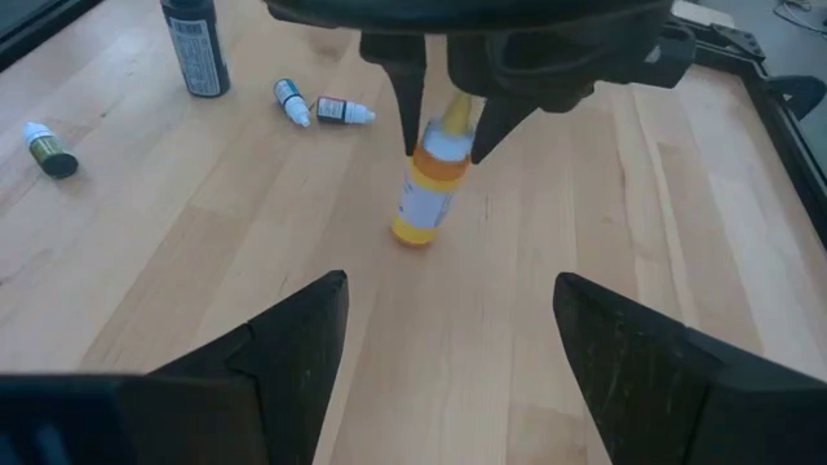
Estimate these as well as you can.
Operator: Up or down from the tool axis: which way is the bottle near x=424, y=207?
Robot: down
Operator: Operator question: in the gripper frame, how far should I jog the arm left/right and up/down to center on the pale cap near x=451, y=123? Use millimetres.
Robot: 10 millimetres right, 31 millimetres up
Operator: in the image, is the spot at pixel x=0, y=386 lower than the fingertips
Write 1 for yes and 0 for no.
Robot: 1
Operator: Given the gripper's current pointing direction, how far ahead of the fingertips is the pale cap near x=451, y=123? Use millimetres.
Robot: approximately 138 millimetres
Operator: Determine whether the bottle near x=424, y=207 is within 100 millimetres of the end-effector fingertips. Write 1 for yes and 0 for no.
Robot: 0
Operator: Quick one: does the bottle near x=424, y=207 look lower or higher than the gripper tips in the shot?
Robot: higher
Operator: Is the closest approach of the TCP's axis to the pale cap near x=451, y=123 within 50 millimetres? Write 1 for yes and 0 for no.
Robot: 1
